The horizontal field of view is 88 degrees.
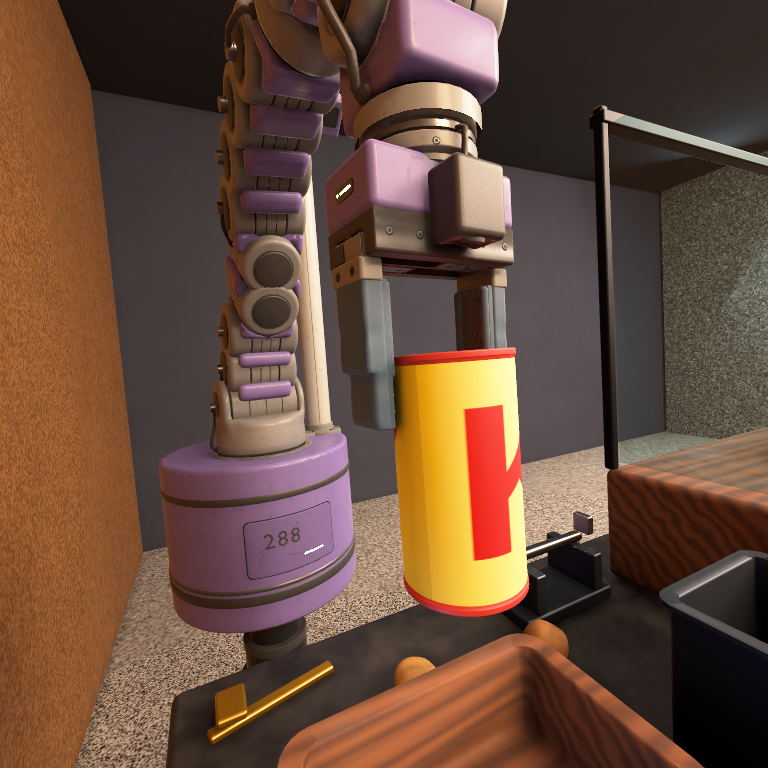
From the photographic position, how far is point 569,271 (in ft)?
15.134

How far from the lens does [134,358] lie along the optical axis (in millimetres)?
2806

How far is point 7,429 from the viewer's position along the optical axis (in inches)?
42.72

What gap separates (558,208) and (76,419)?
4878 millimetres

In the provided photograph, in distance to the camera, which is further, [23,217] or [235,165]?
[23,217]

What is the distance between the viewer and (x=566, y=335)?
4.622 m

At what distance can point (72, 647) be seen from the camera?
1.385 metres

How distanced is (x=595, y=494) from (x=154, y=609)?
10.875 feet

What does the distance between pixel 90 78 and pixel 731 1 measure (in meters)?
3.984

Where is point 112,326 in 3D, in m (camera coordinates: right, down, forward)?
(-1.769, -0.375, 2.554)

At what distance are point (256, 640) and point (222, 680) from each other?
0.352 m

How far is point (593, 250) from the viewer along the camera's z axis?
4.775 metres

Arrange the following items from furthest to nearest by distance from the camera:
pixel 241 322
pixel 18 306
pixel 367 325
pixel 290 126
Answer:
pixel 18 306 > pixel 241 322 > pixel 290 126 > pixel 367 325

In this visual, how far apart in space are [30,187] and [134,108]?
6.189 feet

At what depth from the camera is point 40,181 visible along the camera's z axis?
1.523 meters

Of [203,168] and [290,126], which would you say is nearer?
[290,126]

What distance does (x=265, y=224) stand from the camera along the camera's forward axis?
537mm

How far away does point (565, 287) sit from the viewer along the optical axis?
4.593 meters

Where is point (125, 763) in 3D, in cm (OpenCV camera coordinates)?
(-86.2, 126.5, 130.6)

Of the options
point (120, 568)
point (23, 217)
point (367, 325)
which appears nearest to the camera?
point (367, 325)

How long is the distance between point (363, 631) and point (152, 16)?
10.214ft

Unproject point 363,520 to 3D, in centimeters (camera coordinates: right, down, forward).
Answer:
(-16.5, 109.9, 315.4)

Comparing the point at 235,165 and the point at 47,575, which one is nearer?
the point at 235,165
